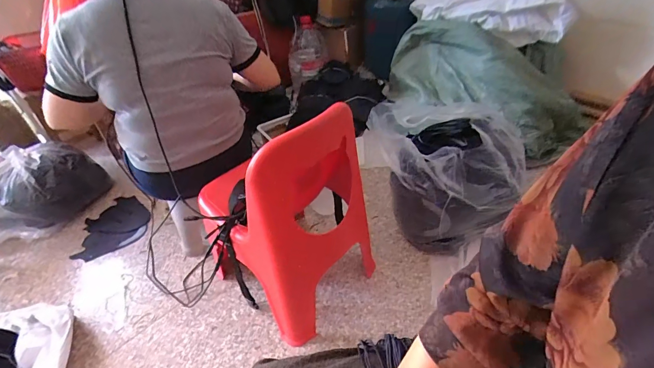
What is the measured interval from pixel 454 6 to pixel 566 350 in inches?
67.48

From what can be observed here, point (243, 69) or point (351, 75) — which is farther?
point (351, 75)

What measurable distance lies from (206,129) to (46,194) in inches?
31.59

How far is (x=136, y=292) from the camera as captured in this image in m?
1.077

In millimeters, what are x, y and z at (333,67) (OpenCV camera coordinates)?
(45, -782, 2275)

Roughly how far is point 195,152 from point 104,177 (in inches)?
32.62

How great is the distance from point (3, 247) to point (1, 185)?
0.247 meters

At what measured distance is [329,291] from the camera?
40.37 inches

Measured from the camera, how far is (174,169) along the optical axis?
0.920 meters

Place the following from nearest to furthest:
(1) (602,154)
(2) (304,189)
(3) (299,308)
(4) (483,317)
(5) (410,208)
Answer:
(1) (602,154) < (4) (483,317) < (2) (304,189) < (3) (299,308) < (5) (410,208)

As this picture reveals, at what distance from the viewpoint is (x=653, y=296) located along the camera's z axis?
18.4 cm

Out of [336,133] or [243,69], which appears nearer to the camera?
[336,133]

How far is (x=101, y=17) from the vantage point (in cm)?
75.0

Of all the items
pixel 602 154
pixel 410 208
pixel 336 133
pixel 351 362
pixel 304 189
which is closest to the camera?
pixel 602 154

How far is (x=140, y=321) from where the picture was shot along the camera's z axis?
99.1 cm

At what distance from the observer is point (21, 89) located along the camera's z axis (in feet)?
4.787

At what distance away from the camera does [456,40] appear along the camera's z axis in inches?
62.10

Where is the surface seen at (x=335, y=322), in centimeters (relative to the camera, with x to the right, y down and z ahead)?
(2.5, 38.7, 94.6)

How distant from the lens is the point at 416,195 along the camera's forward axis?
1002mm

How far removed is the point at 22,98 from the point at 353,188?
1.577 meters

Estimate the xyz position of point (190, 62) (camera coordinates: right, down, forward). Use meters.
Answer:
(-0.357, -0.315, 0.881)

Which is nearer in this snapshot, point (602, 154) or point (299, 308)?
point (602, 154)

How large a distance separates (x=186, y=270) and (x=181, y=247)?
11.5 cm
